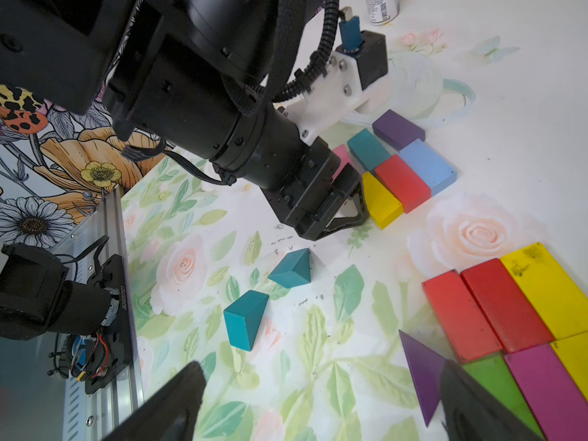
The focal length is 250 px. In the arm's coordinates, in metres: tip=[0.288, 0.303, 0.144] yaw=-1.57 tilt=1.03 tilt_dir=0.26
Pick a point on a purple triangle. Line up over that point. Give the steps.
Purple triangle: pixel (426, 362)
Where the gripper would land: (386, 376)
Offset right in the image ~ 0.034 m
Offset up in the image ~ 0.008 m
Image right, in the arm's axes = (cos(yaw), sin(yaw)) = (cos(-1.57), sin(-1.57)) = (0.001, -1.000)
Image up, in the arm's axes = (-sin(yaw), cos(yaw)) = (1.000, 0.001)
Move = offset right * image right + offset up * image up = 0.034 * (0.001, -1.000) + 0.008 * (1.000, 0.001) = (0.008, -0.034) m
New position = tip + move = (0.288, 0.303) + (0.008, -0.034) = (0.296, 0.269) m
Distance to move = sqrt(0.008**2 + (-0.034)**2) = 0.035 m
Lined up already (within 0.02 m)? 0.035 >= 0.02, so no
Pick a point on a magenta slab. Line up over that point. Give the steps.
Magenta slab: pixel (563, 412)
Where the gripper would land: (386, 376)
Offset right in the image ~ 0.105 m
Offset up in the image ~ -0.017 m
Image right, in the arm's axes = (cos(yaw), sin(yaw)) = (cos(-1.57), sin(-1.57)) = (0.001, -1.000)
Image up, in the arm's axes = (-sin(yaw), cos(yaw)) = (1.000, 0.001)
Move = offset right * image right + offset up * image up = 0.105 * (0.001, -1.000) + (-0.017) * (1.000, 0.001) = (-0.017, -0.105) m
New position = tip + move = (0.288, 0.303) + (-0.017, -0.105) = (0.271, 0.198) m
Distance to move = sqrt((-0.017)**2 + (-0.105)**2) = 0.106 m
Lined up already (within 0.02 m)? 0.106 >= 0.02, so no
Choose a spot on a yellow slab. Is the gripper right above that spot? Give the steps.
Yellow slab: pixel (570, 316)
Where the gripper would land: (386, 376)
Offset right in the image ~ 0.127 m
Offset up in the image ~ 0.033 m
Image right, in the arm's axes = (cos(yaw), sin(yaw)) = (cos(-1.57), sin(-1.57)) = (0.001, -1.000)
Image up, in the arm's axes = (-sin(yaw), cos(yaw)) = (1.000, 0.001)
Move = offset right * image right + offset up * image up = 0.127 * (0.001, -1.000) + 0.033 * (1.000, 0.001) = (0.033, -0.127) m
New position = tip + move = (0.288, 0.303) + (0.033, -0.127) = (0.321, 0.176) m
Distance to move = sqrt(0.033**2 + (-0.127)**2) = 0.131 m
Lined up (within 0.02 m)? 0.131 >= 0.02, so no
